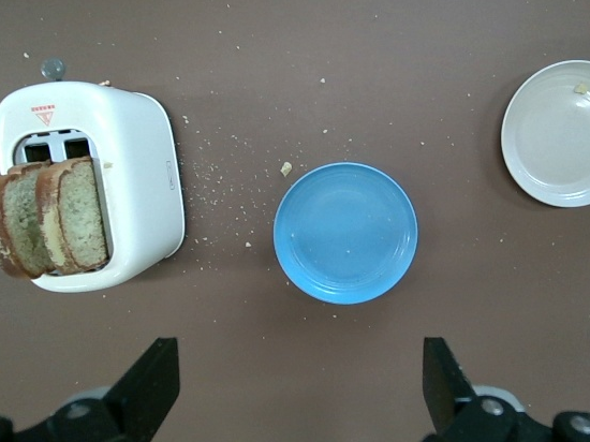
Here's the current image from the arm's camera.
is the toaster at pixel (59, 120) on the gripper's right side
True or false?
False.
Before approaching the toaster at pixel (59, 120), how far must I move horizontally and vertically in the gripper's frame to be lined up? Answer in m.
Left 0.263 m, up 0.109 m.
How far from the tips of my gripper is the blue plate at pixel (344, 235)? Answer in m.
0.427 m.
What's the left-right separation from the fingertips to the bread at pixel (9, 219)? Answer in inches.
Left 10.8 in.
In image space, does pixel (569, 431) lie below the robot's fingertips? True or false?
True.
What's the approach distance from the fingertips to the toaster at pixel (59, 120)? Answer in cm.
26.4 cm.
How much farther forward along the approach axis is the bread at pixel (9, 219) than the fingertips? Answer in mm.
203 mm.
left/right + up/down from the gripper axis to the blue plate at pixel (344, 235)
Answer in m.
Right 0.033 m, down 0.041 m.
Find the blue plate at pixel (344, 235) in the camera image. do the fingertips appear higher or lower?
Lower.
